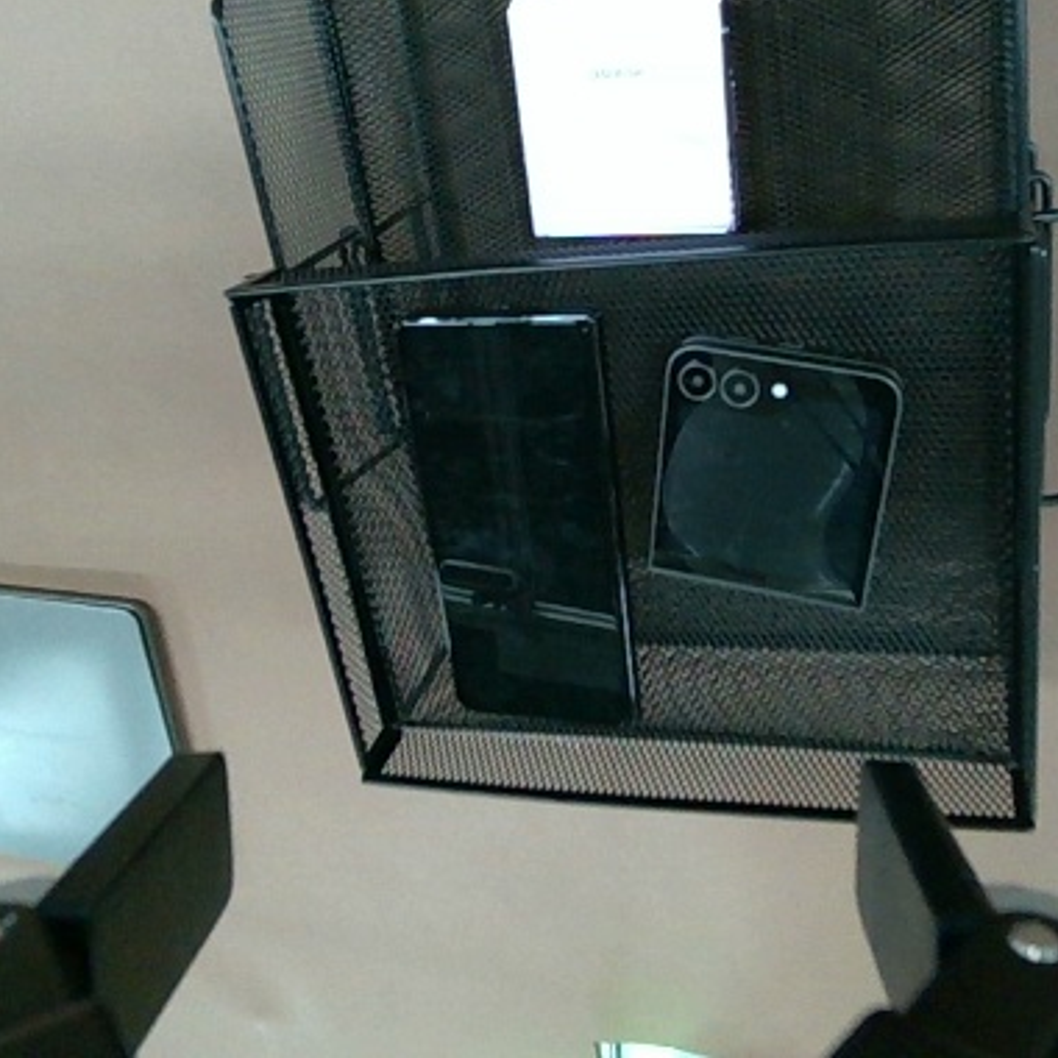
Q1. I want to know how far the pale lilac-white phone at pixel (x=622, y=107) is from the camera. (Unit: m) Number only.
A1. 0.357

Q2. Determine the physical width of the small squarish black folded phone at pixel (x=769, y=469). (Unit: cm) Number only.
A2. 6.9

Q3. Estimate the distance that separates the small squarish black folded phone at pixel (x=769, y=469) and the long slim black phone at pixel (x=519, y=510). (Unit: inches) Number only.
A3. 3.5

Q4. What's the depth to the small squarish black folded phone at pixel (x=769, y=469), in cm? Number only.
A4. 33.4

